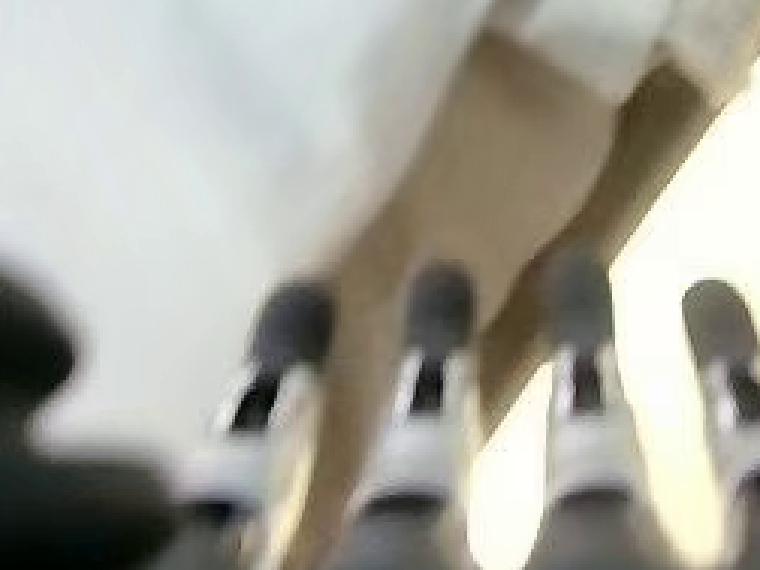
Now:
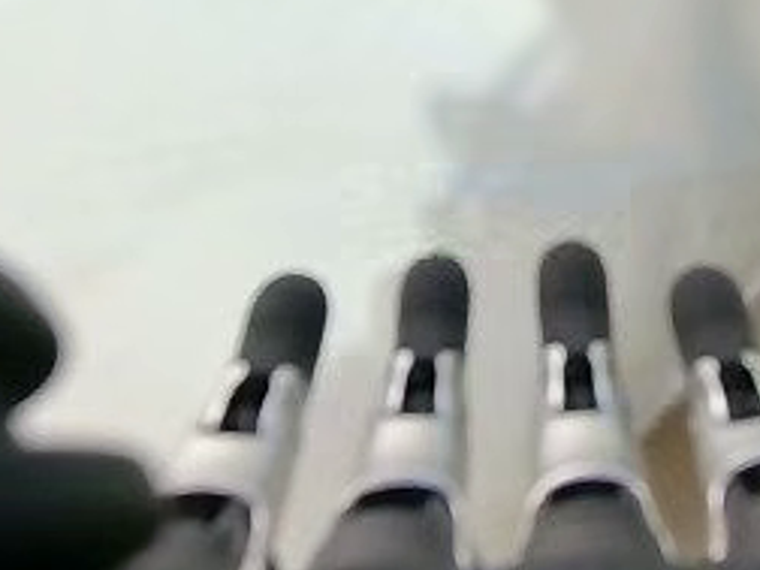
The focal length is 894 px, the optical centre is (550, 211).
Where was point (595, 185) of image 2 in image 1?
out of view
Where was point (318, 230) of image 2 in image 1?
out of view
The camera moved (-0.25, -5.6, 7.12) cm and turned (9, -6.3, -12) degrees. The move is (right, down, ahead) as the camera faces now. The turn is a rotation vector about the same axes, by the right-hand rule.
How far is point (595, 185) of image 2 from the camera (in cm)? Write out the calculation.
Same point in image 1: out of view, so can't triangulate
Depth ≈ 24.7 cm
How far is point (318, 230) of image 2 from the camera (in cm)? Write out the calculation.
Same point in image 1: out of view, so can't triangulate
Depth ≈ 25.5 cm
